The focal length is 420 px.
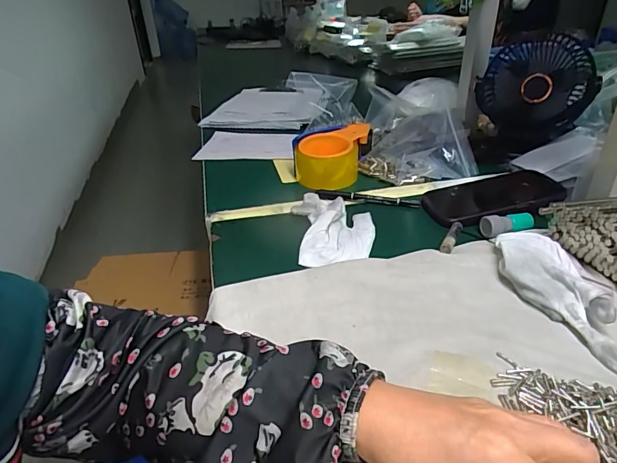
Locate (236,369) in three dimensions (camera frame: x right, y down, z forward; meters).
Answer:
(-0.044, 0.085, 0.261)

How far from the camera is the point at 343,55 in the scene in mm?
1482

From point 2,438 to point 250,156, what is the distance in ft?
1.777

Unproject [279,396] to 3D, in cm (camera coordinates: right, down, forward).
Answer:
(-1.6, 9.6, 24.5)

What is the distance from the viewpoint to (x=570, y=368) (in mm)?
316

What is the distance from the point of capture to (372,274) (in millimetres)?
418

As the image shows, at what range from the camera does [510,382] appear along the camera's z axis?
0.305 metres

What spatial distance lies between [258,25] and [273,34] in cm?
18.5

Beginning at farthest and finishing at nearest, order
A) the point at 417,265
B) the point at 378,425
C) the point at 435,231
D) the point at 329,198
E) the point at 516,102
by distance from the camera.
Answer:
the point at 516,102, the point at 329,198, the point at 435,231, the point at 417,265, the point at 378,425

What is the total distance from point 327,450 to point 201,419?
0.078 m

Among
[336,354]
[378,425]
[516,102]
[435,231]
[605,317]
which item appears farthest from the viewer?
[516,102]

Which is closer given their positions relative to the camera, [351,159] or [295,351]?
[295,351]

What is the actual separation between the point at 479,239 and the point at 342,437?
0.320 meters

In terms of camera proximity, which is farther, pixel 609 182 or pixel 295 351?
pixel 609 182

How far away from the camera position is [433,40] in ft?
4.179

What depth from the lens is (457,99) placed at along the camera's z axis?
2.377 feet

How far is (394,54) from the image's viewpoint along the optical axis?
4.041ft

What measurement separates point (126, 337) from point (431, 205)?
38.8 centimetres

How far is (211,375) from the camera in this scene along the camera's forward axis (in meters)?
0.262

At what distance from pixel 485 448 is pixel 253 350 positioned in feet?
0.477

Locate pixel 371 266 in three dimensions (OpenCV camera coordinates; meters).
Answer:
(0.065, 0.036, 0.425)

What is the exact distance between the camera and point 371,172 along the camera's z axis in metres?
0.628

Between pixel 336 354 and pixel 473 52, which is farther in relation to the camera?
pixel 473 52
